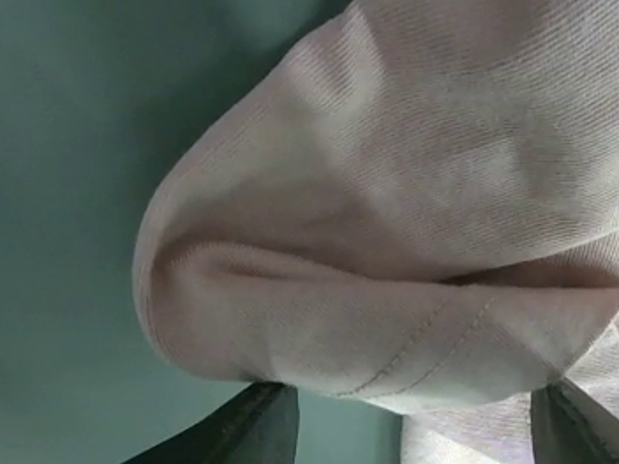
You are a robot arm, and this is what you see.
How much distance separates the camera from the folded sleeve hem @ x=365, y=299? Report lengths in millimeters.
121
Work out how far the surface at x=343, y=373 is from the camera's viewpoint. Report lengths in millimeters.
123
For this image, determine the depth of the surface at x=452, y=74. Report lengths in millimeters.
98
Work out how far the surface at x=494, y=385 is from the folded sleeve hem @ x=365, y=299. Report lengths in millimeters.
30
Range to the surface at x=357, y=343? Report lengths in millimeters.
120
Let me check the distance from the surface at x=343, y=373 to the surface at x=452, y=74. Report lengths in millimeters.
55
